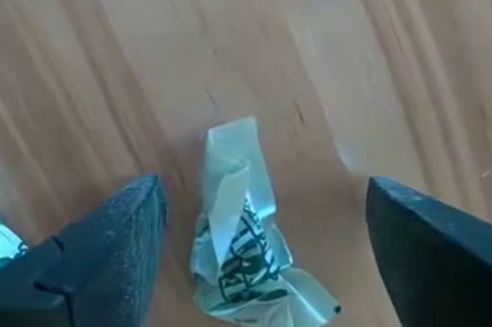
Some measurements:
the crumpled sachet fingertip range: 2.0 centimeters
